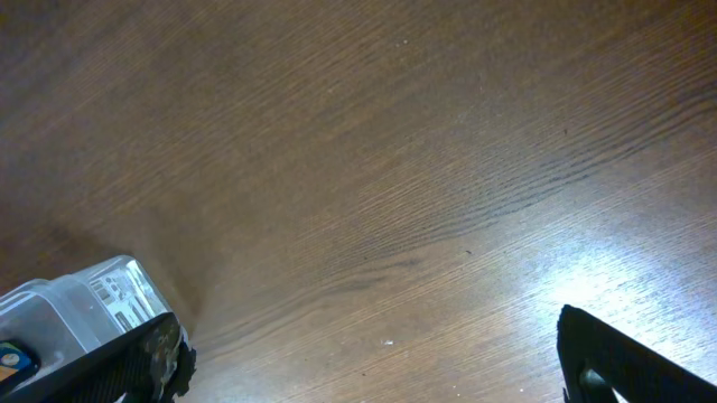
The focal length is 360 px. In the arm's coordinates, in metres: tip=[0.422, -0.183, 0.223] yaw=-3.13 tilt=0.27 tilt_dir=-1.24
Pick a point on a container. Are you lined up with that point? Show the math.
Container: at (65, 314)
Spot straight below the gripper: (379, 196)
Offset right in the picture ≈ -0.228 m
Offset up in the picture ≈ -0.077 m
Picture right, in the arm's axes = (cos(yaw), sin(yaw)) = (cos(-3.13), sin(-3.13)) = (-1.000, -0.012)
Picture up, in the arm's axes = (-sin(yaw), cos(yaw)) = (0.012, -1.000)
Move = offset right × picture right + offset up × picture up = -0.228 × (-1.000, -0.012) + (-0.077) × (0.012, -1.000) = (0.227, 0.080) m
Target = tip + move = (0.422, -0.183) + (0.227, 0.080) = (0.649, -0.103) m
Length of the move = √(0.227² + 0.080²) = 0.241 m
Lined up (within 0.02 m)? 0.241 ≥ 0.02, so no
